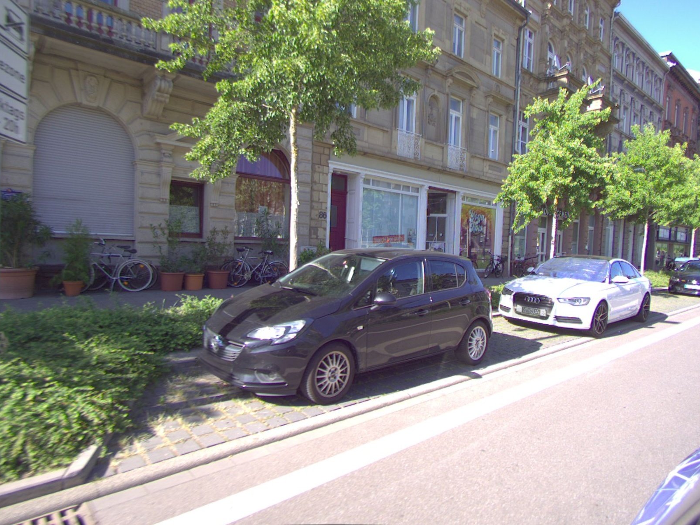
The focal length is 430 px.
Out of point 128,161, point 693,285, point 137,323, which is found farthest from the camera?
point 693,285

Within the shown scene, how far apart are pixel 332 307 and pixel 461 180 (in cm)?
1527

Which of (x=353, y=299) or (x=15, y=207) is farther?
(x=15, y=207)

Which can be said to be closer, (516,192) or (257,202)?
(257,202)

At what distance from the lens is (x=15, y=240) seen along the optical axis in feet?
25.9

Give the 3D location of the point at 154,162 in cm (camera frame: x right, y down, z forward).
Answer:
(-466, -228, 1017)

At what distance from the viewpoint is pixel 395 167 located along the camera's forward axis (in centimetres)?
1568

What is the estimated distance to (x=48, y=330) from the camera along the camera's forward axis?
4588 mm

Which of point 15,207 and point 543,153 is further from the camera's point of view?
point 543,153

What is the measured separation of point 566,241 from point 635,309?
58.1 feet

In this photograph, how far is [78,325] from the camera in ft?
15.6

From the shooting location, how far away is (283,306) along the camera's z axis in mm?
4296

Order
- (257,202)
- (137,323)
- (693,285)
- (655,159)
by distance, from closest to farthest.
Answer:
(137,323) → (257,202) → (693,285) → (655,159)

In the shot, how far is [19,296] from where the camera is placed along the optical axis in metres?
7.94

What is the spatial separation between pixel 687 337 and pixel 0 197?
42.3 ft

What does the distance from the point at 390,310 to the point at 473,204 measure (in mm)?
15915

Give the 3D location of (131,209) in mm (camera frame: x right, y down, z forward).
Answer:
(-5210, -1222, 10154)

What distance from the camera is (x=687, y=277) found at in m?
17.3

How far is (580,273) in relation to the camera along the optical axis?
9149 mm

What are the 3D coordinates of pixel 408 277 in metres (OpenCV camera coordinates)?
(0.73, 0.18, 5.48)

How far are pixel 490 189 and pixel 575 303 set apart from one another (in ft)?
41.5

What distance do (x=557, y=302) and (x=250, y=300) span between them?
5993 mm

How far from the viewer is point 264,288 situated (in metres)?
4.86
